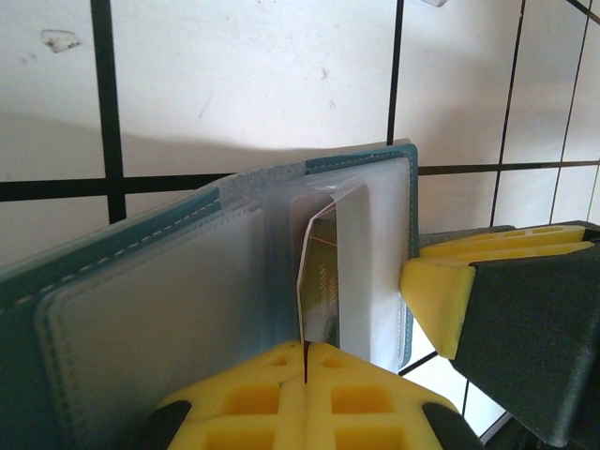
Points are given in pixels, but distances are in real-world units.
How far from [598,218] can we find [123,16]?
1.449 ft

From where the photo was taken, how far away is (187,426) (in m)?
0.057

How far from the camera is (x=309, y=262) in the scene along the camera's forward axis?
10.9cm

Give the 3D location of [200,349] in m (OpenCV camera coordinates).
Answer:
(-0.025, 0.030, 0.092)

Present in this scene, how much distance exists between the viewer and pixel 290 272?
0.109m

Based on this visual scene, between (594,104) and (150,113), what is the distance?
0.345 m

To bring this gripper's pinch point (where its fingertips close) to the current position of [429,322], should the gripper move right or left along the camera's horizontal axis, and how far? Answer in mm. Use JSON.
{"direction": "right", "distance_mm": 46}

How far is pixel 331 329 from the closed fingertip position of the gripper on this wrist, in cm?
2.7

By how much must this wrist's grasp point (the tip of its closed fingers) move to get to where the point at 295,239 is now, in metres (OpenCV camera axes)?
(-0.002, -0.031, 0.013)

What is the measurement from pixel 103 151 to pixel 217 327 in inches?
1.99

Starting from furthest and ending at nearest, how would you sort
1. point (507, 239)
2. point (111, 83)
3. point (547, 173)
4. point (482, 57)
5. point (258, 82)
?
point (547, 173) > point (482, 57) > point (507, 239) > point (258, 82) > point (111, 83)

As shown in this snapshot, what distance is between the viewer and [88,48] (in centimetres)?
7.8

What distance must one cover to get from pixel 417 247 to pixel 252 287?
0.084 metres

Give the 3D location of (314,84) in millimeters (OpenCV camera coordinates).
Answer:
(5, -45, 117)

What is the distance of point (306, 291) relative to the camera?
0.357 feet

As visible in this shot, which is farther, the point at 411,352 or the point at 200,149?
the point at 411,352

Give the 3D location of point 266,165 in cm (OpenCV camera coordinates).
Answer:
(-0.9, -1.9, 11.1)

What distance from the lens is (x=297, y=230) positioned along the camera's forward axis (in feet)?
0.351

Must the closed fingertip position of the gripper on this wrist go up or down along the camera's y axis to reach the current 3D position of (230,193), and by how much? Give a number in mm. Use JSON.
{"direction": "up", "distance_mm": 43}

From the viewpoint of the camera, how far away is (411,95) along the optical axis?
5.78 inches

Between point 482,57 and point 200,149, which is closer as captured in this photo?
point 200,149

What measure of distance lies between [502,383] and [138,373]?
0.345 feet

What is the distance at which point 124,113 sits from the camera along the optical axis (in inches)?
3.32

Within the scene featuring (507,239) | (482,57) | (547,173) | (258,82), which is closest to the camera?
(258,82)

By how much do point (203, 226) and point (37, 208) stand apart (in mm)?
35

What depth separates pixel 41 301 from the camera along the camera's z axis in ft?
0.223
